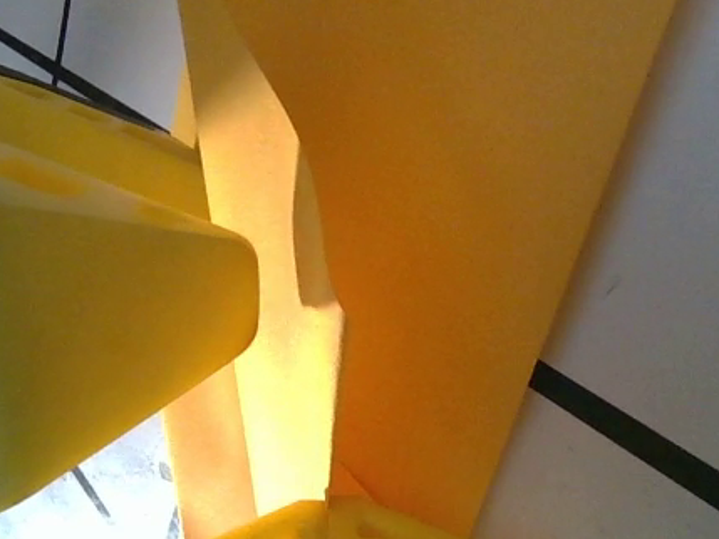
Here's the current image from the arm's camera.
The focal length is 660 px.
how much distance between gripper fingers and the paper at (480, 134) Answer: 0.060 metres in a straight line.
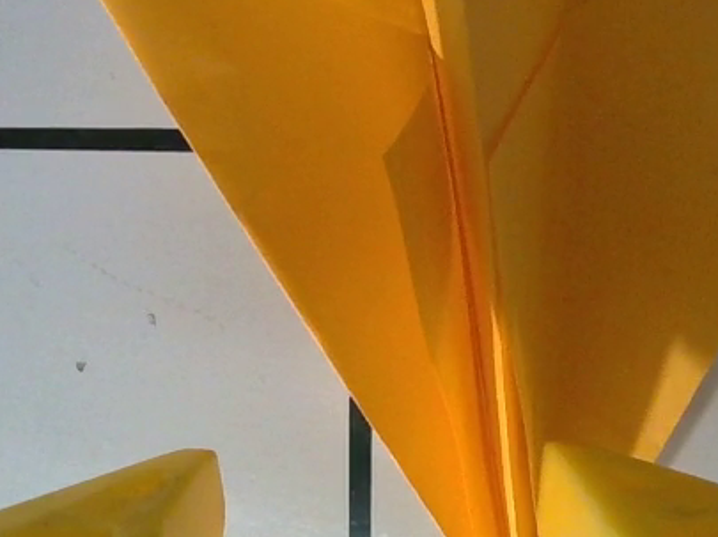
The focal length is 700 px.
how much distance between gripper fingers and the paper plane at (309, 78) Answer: 0.056 metres in a straight line.
